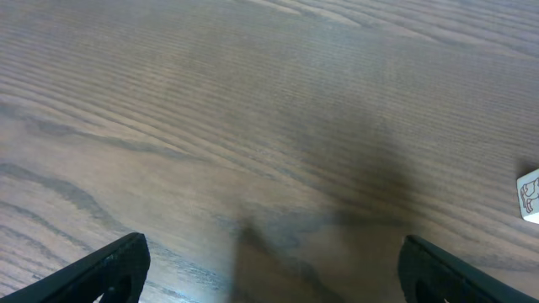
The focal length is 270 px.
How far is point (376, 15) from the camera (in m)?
0.275
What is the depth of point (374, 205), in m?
0.184
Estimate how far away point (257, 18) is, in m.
0.277
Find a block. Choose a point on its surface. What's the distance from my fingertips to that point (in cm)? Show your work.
Where the fingertips would meet: at (268, 248), depth ≈ 9.5 cm
Block: at (525, 181), depth ≈ 18.1 cm
Ahead = object depth − fingertip depth = 18.1 − 9.5 = 8.6 cm
Right of the fingertips ≈ 17.0 cm
Down from the fingertips ≈ -1.4 cm
Straight-line distance = √(ahead² + right² + down²) = √(8.6² + 17.0² + (-1.4)²) = 19.1 cm
